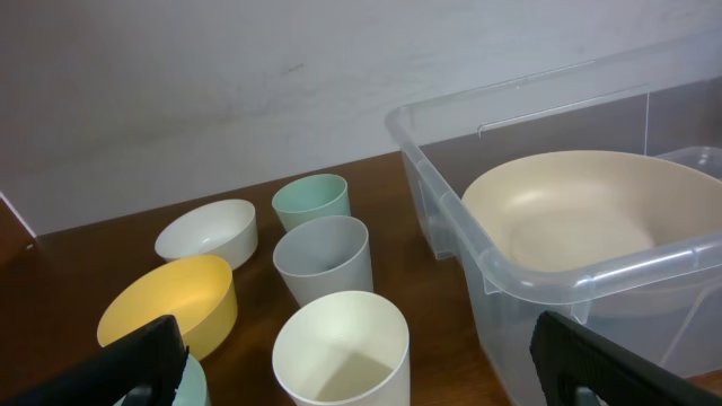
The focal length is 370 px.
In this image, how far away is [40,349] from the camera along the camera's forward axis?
1.238 ft

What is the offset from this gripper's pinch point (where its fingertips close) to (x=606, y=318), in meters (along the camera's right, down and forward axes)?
(0.111, 0.018, 0.068)

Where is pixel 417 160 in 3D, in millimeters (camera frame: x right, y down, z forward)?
(39, -30, 256)

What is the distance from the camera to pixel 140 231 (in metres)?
0.567

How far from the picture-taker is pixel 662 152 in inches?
16.87

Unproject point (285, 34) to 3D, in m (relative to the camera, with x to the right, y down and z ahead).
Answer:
(-0.111, -0.246, 0.529)

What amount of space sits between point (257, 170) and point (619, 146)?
518mm

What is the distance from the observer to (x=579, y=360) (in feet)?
0.251

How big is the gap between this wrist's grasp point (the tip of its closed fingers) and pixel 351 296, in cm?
14.1

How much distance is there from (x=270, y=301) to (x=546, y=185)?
30.5 centimetres

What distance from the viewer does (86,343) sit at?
1.218ft

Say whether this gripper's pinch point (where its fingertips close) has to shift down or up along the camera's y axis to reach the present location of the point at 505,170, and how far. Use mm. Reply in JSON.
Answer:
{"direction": "up", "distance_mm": 68}

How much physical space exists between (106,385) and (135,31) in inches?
23.15

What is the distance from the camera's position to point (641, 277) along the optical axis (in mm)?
136

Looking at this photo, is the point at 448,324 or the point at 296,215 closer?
the point at 448,324

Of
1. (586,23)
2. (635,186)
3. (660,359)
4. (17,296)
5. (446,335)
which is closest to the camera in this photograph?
(660,359)

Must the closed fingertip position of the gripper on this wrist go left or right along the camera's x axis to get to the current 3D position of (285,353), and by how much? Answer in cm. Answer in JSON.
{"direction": "left", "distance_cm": 4.4}

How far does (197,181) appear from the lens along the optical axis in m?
0.623

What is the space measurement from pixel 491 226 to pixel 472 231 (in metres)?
0.183

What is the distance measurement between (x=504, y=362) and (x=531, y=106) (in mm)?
272

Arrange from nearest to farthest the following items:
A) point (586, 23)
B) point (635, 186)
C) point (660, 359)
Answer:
point (660, 359) → point (635, 186) → point (586, 23)

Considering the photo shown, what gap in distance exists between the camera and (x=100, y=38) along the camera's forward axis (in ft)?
1.673

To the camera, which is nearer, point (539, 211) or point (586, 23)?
point (539, 211)

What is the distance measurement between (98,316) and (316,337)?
0.318 m

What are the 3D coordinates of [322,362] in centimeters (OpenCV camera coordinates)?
(-2.7, 10.5, 24.2)

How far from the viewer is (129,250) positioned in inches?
20.48

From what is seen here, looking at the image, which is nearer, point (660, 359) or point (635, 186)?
point (660, 359)
